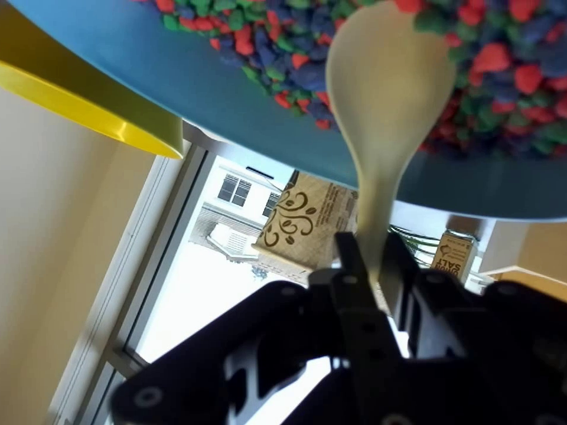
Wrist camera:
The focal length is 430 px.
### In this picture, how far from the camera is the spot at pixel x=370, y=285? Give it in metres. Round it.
0.12 m

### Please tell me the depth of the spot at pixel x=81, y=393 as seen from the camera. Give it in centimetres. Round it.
169 cm

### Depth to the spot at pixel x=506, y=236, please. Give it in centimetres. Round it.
33 cm

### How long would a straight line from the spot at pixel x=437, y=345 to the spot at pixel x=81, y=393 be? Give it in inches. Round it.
75 in

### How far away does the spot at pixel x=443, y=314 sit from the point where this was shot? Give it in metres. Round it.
0.10 m

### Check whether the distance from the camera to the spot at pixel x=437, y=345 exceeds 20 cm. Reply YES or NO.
NO

